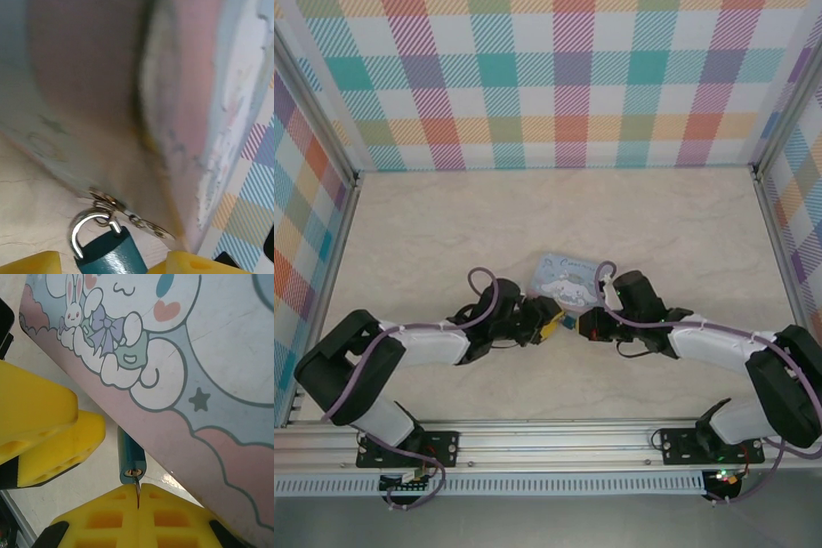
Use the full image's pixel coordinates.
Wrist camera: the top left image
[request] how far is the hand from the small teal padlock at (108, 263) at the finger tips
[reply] approx. 0.017 m
